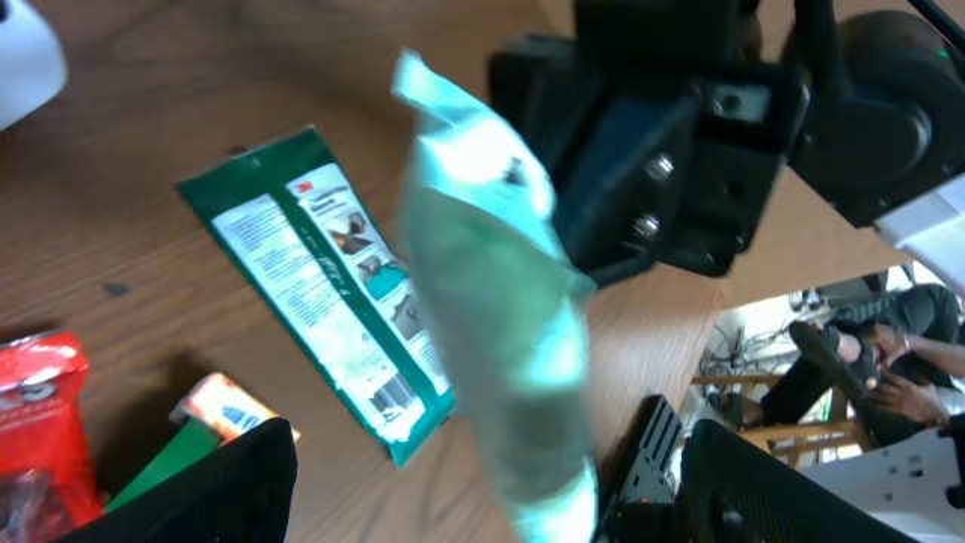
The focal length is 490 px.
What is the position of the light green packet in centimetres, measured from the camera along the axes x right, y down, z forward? (-18.5, -6.0, 43.2)
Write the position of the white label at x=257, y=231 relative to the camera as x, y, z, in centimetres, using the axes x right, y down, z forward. (-19.5, -3.4, 41.5)
